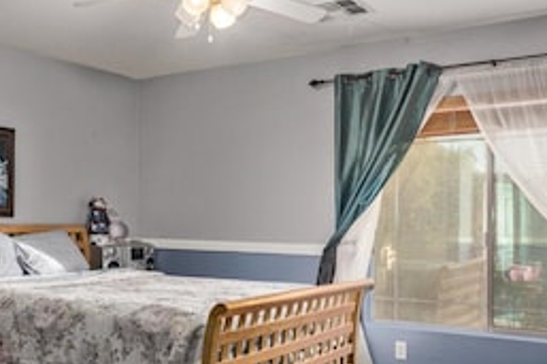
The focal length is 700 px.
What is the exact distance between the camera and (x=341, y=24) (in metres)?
4.45

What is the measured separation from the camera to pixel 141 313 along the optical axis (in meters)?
2.92

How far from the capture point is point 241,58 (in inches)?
205

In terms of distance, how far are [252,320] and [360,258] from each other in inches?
77.4

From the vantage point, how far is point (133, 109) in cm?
579

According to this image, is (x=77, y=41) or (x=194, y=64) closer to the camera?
(x=77, y=41)

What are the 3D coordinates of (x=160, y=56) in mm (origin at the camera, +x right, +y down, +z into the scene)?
(-828, -906, 5047)

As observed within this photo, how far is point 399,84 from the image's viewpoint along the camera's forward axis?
4.74 metres

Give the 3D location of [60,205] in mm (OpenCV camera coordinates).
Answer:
(-1590, 171, 5026)

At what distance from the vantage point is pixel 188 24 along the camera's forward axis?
313 cm

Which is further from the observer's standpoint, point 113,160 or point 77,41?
point 113,160

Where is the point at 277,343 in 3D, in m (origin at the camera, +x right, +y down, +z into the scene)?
(0.01, 0.74, 3.19)

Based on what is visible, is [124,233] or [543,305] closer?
[543,305]

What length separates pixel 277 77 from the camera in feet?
17.2

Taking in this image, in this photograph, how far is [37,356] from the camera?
10.0 ft

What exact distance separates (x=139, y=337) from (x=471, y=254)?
2.54m

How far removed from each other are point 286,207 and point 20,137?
6.44 feet

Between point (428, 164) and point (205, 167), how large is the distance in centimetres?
165

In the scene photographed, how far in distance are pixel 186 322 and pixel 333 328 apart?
1.19 metres

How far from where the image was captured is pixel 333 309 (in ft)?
12.2

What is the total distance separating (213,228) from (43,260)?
1551 mm
